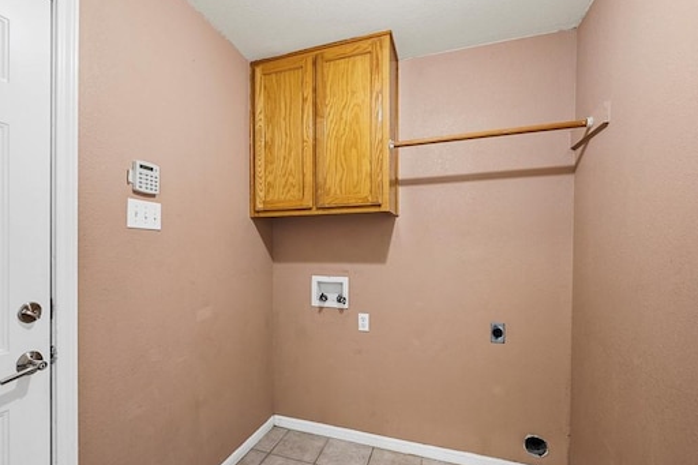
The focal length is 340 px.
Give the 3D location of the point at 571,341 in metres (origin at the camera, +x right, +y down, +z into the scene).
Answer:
(1.19, 0.60, 1.95)

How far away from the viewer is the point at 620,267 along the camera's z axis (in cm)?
145

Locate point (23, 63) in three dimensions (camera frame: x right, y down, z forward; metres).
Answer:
(-1.00, -0.52, 0.95)

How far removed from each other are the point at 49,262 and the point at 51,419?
517 mm

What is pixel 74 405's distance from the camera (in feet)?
3.35

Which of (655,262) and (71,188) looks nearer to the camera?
(71,188)

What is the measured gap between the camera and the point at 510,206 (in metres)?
2.05

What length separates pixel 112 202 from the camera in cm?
120

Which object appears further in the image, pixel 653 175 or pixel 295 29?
pixel 295 29

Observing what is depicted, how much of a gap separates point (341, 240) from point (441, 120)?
0.97m

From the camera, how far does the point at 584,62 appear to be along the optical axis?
6.21ft

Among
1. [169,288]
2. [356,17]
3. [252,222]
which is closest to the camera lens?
[169,288]

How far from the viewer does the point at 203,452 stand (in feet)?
5.42

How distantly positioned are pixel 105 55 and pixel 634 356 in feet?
7.42

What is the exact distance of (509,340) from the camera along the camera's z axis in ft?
6.64

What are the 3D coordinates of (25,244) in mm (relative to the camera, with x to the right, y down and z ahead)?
(-1000, 38, 931)

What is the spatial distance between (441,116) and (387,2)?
2.35 feet

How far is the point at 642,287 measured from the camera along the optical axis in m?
1.30

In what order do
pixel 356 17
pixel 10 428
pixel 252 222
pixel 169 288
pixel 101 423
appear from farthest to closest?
pixel 252 222 > pixel 356 17 > pixel 169 288 > pixel 101 423 > pixel 10 428

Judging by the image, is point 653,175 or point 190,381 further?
point 190,381

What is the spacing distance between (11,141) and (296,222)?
5.24ft

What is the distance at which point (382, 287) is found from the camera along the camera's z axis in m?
2.22

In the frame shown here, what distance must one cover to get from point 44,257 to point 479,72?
232cm
